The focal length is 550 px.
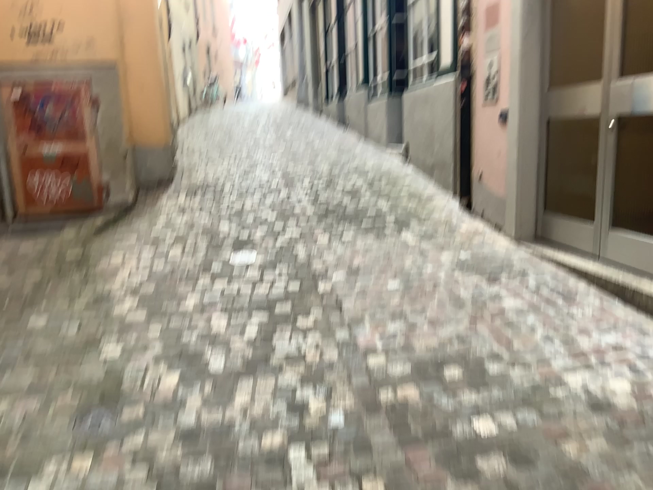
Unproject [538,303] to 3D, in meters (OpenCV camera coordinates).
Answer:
(1.24, 0.33, 3.11)

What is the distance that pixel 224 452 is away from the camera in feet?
6.40

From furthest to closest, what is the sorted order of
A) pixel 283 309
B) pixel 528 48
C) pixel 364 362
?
pixel 528 48
pixel 283 309
pixel 364 362

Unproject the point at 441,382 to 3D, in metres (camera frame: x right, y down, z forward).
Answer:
(0.52, 0.59, 2.36)

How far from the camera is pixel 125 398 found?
2289mm

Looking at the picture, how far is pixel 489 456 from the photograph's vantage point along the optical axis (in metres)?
1.89

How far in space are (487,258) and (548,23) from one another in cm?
171

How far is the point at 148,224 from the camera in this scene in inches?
192

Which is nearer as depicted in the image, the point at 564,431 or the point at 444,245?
the point at 564,431

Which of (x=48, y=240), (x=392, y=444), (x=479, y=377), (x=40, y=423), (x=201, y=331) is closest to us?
(x=392, y=444)

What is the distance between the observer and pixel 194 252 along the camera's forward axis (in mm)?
4117

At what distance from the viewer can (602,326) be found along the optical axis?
2787mm

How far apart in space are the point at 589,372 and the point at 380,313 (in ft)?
3.61

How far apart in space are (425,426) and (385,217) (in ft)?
9.96

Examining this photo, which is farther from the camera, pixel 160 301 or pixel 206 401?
pixel 160 301

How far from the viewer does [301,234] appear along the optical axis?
14.8ft

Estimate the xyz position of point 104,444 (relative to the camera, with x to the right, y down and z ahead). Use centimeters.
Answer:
(-79, 73, 200)

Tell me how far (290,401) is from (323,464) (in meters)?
0.41

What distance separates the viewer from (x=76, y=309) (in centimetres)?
315

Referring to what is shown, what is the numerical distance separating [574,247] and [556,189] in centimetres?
104

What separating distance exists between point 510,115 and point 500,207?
73 cm

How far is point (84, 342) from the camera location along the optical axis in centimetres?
276
